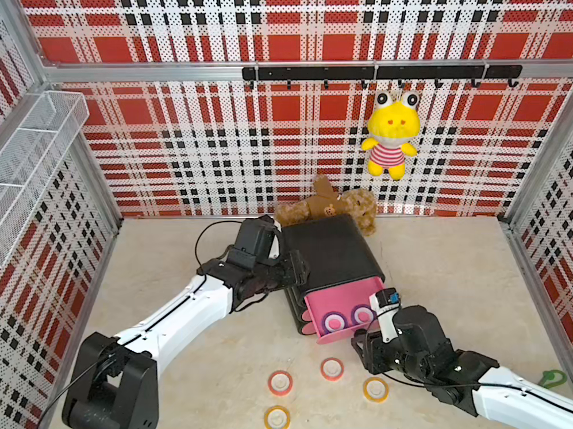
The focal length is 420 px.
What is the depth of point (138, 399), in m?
0.46
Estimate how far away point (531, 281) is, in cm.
113.7
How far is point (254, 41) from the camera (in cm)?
88.5
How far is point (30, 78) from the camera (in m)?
0.90
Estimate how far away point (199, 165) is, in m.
1.16
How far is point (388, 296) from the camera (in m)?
0.74
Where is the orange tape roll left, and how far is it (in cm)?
(277, 420), 86.8 cm
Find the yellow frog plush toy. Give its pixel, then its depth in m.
(393, 124), 0.936 m
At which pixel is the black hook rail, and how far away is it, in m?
(474, 73), 0.902 m
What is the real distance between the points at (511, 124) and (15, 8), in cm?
110.9
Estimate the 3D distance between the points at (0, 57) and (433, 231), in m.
1.10
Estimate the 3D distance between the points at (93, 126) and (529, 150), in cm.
112.0
